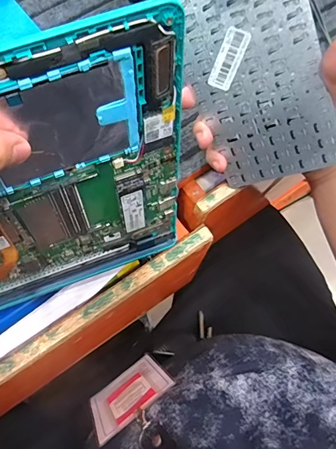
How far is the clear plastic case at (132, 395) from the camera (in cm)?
43.7
